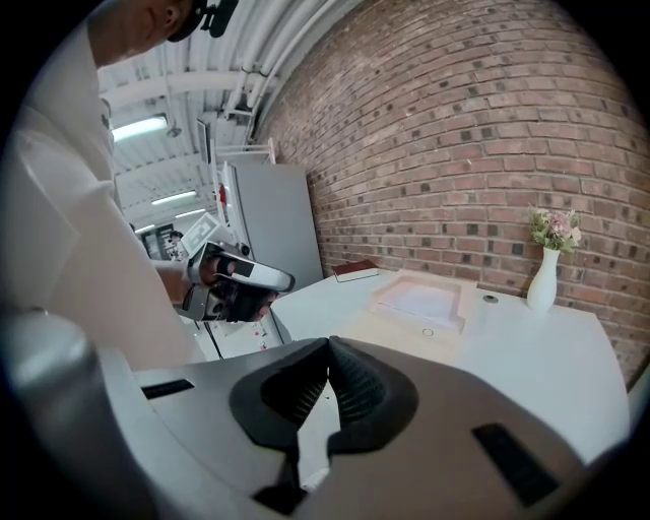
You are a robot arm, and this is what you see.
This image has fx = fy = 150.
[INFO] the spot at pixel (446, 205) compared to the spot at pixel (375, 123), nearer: the spot at pixel (446, 205)
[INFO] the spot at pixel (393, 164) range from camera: 27 inches
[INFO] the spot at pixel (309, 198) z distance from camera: 49 inches
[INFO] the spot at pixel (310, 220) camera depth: 50 inches
